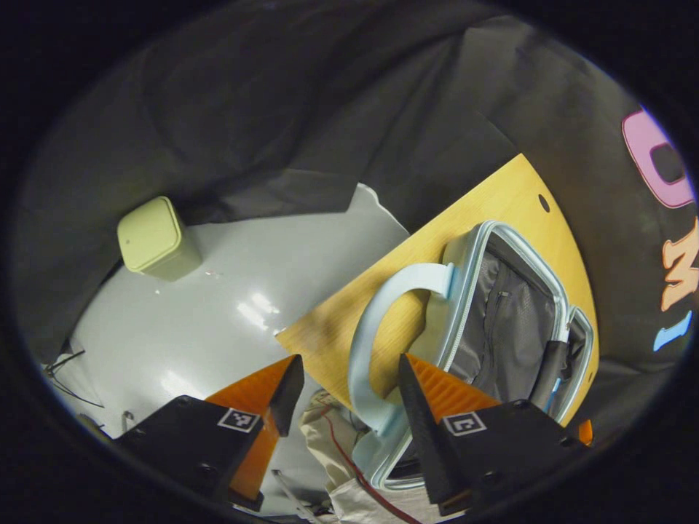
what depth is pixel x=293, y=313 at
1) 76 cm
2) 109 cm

1

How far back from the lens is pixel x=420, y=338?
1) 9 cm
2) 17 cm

2

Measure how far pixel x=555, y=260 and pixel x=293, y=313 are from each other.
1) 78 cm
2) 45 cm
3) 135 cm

1

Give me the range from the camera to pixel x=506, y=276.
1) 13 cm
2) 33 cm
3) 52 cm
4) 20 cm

4

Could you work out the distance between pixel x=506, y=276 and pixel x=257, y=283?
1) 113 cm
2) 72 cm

2

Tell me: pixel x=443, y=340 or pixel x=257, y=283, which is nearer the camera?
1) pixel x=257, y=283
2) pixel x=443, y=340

2

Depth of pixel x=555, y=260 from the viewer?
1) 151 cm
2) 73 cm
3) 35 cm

3

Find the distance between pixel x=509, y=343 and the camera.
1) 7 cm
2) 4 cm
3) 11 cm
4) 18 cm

4

